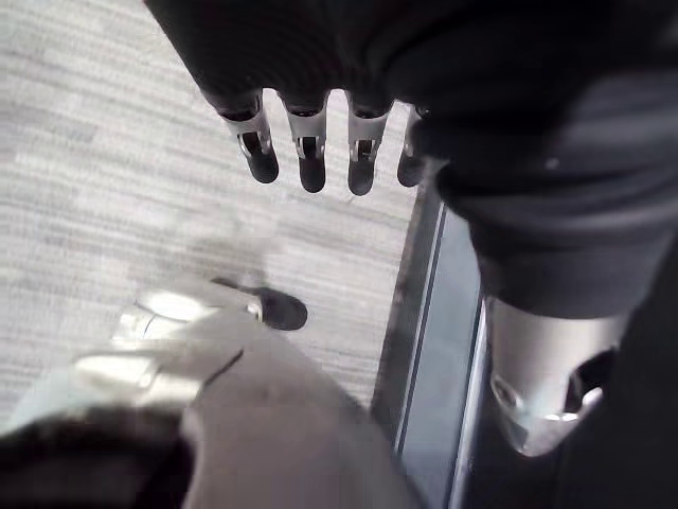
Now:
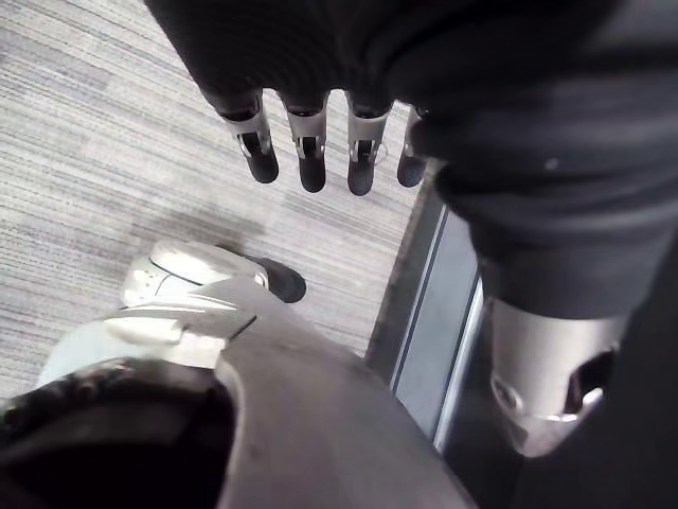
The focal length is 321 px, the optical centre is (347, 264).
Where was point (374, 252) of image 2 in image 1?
[375, 271]
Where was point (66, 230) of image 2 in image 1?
[65, 281]
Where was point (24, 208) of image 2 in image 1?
[23, 264]
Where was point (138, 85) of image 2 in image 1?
[124, 134]
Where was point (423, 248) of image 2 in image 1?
[423, 261]
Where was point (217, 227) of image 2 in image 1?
[212, 262]
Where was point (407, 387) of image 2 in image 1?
[421, 410]
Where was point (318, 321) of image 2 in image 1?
[324, 347]
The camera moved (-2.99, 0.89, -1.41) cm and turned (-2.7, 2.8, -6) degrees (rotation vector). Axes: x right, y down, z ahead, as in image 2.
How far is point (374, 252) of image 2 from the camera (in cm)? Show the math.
Match in image 1: (375, 271)
Lens distortion: small
Corrected for the turn = (375, 271) rotated by (2.7, -2.8, 6) degrees = (359, 258)
Parallax in x = 359 - 374 = -15 px
Pixels from centre = 359 - 347 = 12 px
Depth = (focal length * move right - pixels from centre * move ahead) / parallax = (321 * (-2.99) - 12 * (-1.41)) / (-15) = (-959.79 - (-16.92)) / (-15) = -942.87 / (-15) = 62.9 cm
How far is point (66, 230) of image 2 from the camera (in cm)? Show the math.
Match in image 1: (65, 281)
Lens distortion: small
Corrected for the turn = (65, 281) rotated by (2.7, -2.8, 6) degrees = (36, 235)
Parallax in x = 36 - 66 = -30 px
Pixels from centre = 36 - 347 = -311 px
Depth = (focal length * move right - pixels from centre * move ahead) / parallax = (321 * (-2.99) - (-311) * (-1.41)) / (-30) = (-959.79 - 438.51) / (-30) = -1398.3 / (-30) = 46.6 cm
